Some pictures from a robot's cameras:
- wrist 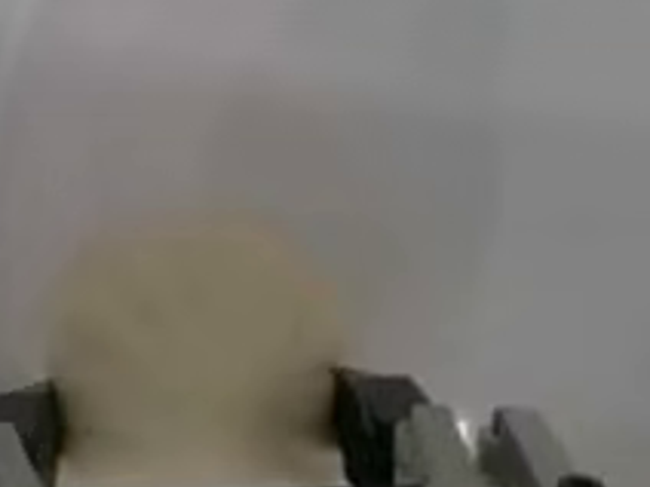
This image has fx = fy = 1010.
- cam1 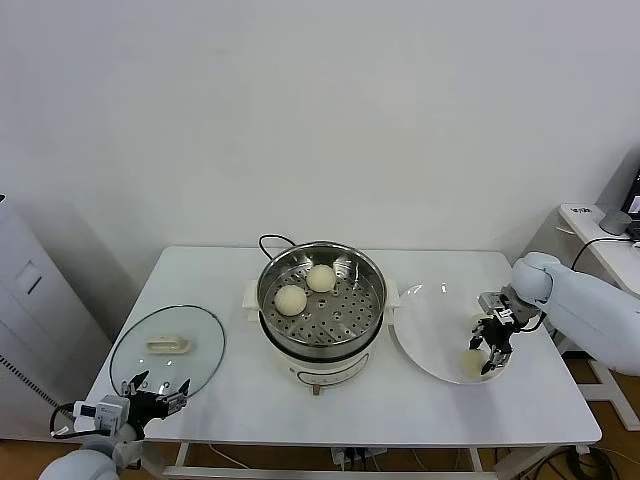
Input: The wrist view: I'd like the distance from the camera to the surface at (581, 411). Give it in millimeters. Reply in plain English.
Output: The surface at (581, 411) appears at a camera distance of 267 millimeters.
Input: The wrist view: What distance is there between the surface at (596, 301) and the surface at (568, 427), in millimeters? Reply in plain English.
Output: The direct distance between the surface at (596, 301) and the surface at (568, 427) works out to 32 millimeters.
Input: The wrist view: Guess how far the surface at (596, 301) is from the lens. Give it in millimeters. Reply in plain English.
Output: The depth of the surface at (596, 301) is 267 millimeters.
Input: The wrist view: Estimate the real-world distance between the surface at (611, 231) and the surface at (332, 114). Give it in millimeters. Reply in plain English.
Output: A string stretched from the surface at (611, 231) to the surface at (332, 114) would measure 75 millimeters.
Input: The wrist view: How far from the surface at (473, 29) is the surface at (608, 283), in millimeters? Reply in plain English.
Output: The real-world distance between the surface at (608, 283) and the surface at (473, 29) is approximately 72 millimeters.
